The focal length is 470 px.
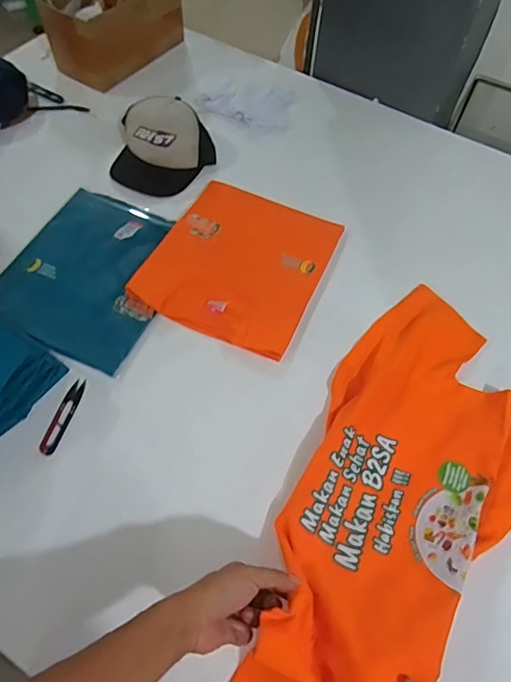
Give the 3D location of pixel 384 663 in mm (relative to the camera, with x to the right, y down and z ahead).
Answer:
(138, 346, 503)

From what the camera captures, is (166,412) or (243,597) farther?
(166,412)

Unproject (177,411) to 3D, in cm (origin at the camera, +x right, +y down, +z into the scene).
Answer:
(-11.9, 10.7, 71.3)

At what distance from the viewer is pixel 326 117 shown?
105.1 cm

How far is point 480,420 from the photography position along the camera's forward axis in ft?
2.27

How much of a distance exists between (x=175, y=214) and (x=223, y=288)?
0.23 meters

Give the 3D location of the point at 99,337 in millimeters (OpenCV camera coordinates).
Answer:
(-250, -5, 749)

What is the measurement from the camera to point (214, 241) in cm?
85.4

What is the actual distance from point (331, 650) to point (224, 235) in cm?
65.6

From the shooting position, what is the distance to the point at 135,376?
2.405 feet

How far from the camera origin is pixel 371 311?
0.84 m

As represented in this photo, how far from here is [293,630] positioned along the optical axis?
1.672ft

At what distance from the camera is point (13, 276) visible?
0.81 metres

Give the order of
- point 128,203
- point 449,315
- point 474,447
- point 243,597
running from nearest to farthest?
point 243,597 → point 474,447 → point 449,315 → point 128,203

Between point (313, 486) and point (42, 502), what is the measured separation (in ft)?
1.21

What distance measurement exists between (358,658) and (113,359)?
51.6 cm

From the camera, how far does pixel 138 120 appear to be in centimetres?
93.4

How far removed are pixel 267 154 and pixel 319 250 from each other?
11.21 inches

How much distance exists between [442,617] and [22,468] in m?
0.56

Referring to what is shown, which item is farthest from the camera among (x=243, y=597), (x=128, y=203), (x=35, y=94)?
(x=35, y=94)

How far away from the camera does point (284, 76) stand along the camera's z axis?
1095mm

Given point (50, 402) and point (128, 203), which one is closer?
point (50, 402)
